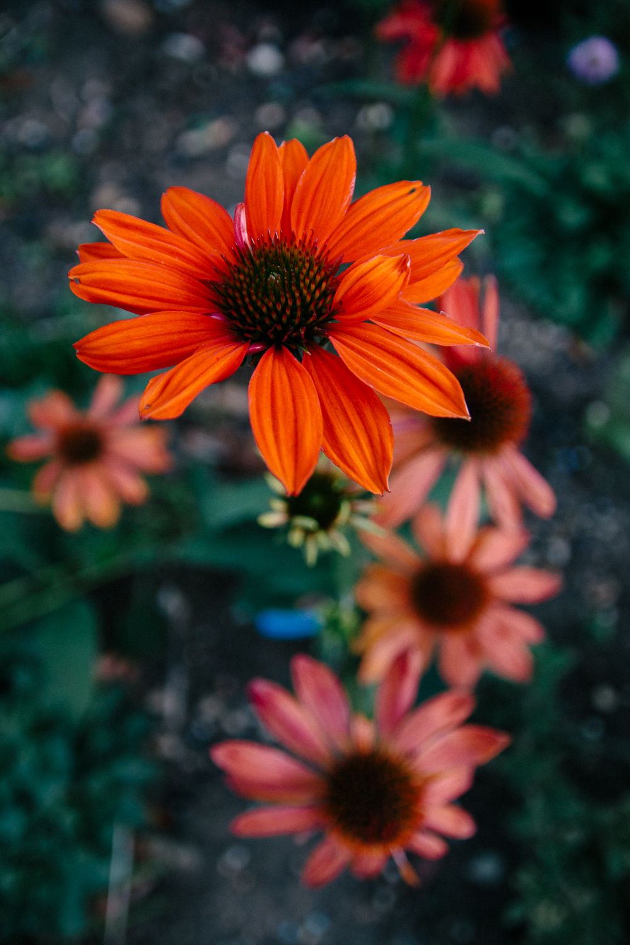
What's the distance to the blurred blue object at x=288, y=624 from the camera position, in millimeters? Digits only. 323
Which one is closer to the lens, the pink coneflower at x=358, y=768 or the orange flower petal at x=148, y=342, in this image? orange flower petal
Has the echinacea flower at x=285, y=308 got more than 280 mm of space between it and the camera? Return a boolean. False
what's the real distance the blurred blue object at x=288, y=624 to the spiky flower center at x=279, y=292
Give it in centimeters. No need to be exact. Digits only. 19
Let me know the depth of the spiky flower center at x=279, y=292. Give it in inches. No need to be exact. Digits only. 6
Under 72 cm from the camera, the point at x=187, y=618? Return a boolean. True
